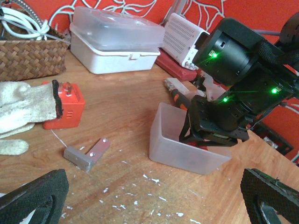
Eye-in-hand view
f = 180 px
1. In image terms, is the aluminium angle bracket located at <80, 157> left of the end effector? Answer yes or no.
yes
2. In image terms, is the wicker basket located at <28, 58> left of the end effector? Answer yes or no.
yes
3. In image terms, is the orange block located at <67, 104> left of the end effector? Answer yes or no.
yes
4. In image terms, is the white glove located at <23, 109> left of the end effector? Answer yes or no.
yes
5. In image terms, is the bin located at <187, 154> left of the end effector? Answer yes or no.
no
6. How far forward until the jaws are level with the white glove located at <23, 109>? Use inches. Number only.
6.5
